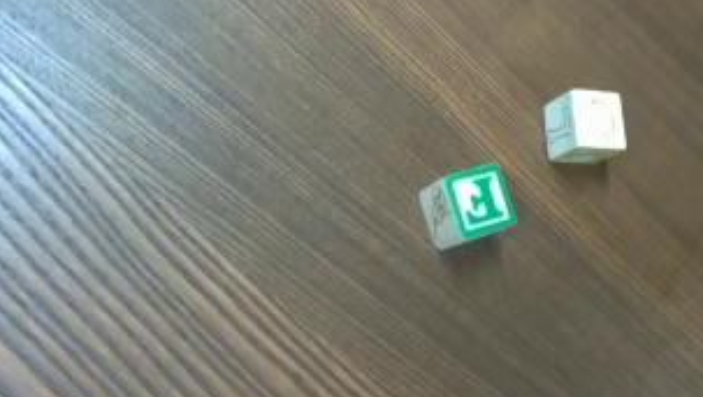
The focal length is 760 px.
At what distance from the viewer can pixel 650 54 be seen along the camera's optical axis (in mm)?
414

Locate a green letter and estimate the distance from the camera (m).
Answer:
(476,207), 0.331 m

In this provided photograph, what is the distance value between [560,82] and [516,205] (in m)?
0.076

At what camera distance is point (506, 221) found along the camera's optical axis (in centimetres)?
33.2

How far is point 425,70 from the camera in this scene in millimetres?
370

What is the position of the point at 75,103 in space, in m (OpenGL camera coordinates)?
(-0.108, 0.038, -0.323)

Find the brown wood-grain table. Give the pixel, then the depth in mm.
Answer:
(89,35), 330 mm

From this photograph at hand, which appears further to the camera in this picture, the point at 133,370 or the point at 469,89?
the point at 469,89

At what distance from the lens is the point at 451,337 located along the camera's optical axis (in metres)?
0.345

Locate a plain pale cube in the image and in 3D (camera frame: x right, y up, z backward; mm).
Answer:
(585,124), at (115, 36, -357)

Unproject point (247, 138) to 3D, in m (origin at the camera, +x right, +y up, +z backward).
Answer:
(-0.044, 0.026, -0.339)

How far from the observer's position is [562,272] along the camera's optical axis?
1.209 feet

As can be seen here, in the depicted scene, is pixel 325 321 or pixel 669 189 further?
pixel 669 189

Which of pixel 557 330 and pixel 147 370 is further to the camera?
pixel 557 330

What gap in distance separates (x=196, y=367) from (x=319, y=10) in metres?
0.169

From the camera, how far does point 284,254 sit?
332 millimetres

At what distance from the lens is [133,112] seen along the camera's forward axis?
32.8 centimetres

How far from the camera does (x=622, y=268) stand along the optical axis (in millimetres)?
378

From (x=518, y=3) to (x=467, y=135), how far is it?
0.277ft

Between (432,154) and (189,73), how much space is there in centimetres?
11.5
